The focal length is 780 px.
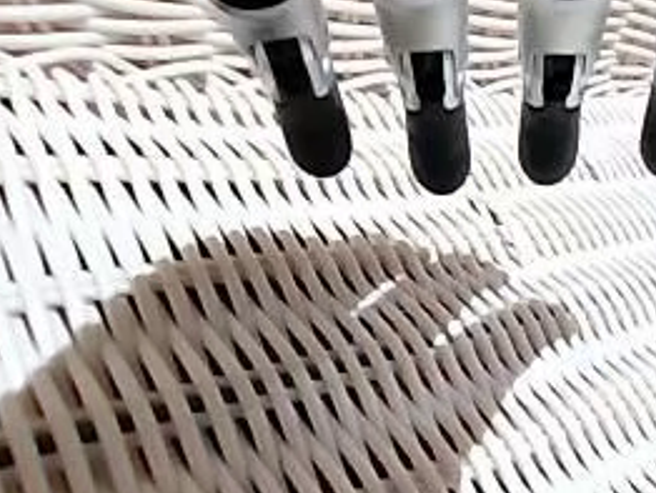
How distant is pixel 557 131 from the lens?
15.9 cm

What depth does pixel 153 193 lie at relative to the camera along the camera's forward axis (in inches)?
6.46

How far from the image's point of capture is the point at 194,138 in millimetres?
181

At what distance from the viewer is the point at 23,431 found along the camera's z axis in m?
0.112

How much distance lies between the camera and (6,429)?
0.111 meters

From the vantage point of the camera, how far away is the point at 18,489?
10.5cm

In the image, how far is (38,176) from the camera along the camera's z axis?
0.152m

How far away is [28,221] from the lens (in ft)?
0.471

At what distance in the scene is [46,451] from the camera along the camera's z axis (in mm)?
112
